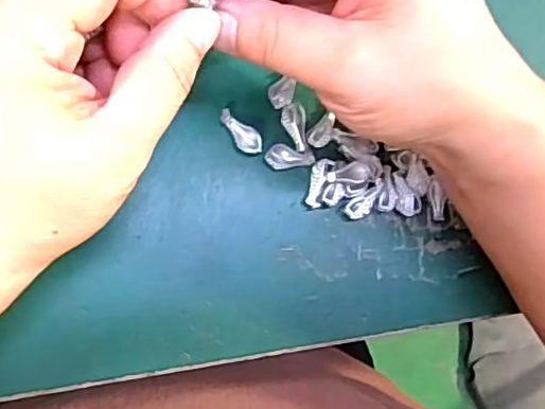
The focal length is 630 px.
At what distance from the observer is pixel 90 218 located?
7.54 inches

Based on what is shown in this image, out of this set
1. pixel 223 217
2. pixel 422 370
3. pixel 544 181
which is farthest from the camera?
pixel 422 370

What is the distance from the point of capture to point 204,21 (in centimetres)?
20.3

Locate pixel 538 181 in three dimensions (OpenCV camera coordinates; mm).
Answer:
(92, -7, 232)

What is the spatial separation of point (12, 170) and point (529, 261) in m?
0.197

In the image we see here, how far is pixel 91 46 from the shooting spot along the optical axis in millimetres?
212

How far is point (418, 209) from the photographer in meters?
0.285

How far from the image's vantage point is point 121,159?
189 millimetres

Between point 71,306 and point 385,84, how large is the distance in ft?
0.497

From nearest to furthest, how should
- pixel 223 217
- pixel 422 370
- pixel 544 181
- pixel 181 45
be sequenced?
pixel 181 45
pixel 544 181
pixel 223 217
pixel 422 370

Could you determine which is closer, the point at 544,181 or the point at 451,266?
the point at 544,181

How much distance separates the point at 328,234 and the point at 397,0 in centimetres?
11.4

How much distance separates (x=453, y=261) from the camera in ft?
0.975

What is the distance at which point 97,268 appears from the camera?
258 millimetres

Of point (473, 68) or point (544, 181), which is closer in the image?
point (473, 68)

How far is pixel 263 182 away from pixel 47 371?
0.404ft

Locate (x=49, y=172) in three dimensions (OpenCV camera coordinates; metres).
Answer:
(-0.066, -0.010, 0.179)

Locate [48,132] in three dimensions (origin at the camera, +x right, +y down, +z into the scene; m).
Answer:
(-0.064, -0.021, 0.175)

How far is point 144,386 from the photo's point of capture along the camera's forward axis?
11.68 inches

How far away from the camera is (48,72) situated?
170 millimetres

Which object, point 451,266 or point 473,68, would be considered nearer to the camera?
point 473,68

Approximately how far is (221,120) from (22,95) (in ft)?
0.380

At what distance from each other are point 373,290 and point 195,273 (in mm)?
81
